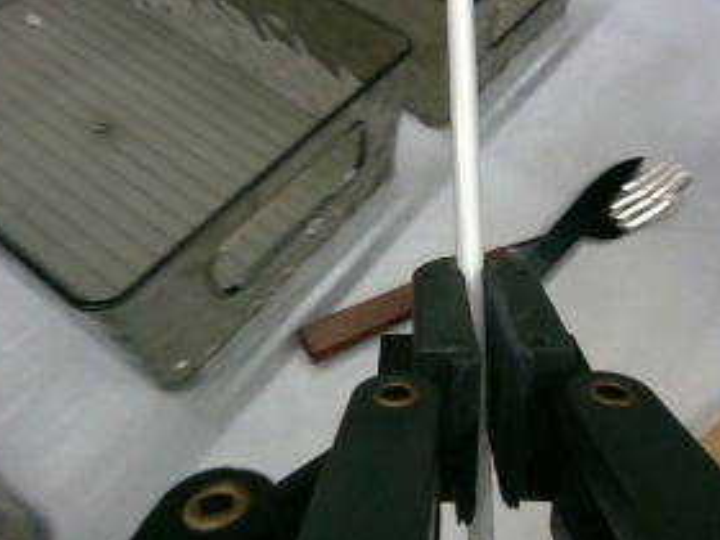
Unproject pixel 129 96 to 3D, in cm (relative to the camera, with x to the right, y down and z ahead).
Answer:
(-11.9, -9.1, 30.5)

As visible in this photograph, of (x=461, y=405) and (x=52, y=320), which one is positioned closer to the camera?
(x=461, y=405)

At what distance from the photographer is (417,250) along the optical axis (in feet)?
0.853

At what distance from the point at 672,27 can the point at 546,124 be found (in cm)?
14.0

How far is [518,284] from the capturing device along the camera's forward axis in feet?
0.303

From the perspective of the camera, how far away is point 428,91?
283 mm

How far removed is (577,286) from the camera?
25.1 cm

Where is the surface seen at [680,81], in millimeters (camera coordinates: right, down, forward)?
(197, -117, 322)

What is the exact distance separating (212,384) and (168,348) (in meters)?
0.036

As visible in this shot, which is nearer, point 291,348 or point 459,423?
point 459,423

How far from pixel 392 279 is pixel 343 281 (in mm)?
22

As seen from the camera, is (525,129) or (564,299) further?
(525,129)

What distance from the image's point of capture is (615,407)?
0.064 metres

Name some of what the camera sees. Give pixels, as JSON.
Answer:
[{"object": "white stick", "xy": [464, 150]}]

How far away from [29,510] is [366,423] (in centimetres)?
19.0

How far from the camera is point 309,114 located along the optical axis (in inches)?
11.84

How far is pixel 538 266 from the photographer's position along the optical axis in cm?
24.7

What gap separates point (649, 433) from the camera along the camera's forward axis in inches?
2.33
